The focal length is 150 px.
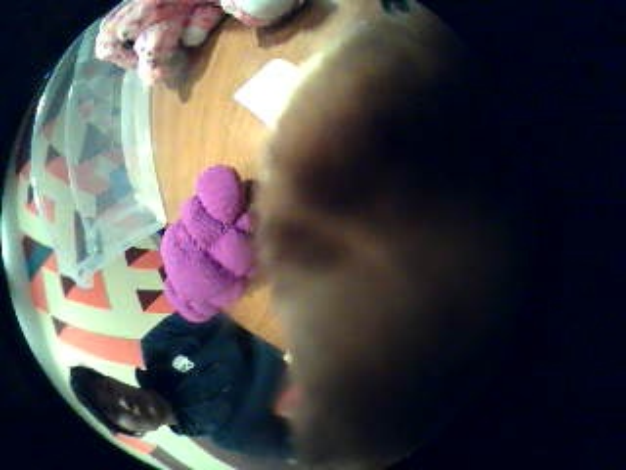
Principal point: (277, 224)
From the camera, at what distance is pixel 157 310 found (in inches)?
35.63

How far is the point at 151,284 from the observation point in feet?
3.419

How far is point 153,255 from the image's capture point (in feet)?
4.095
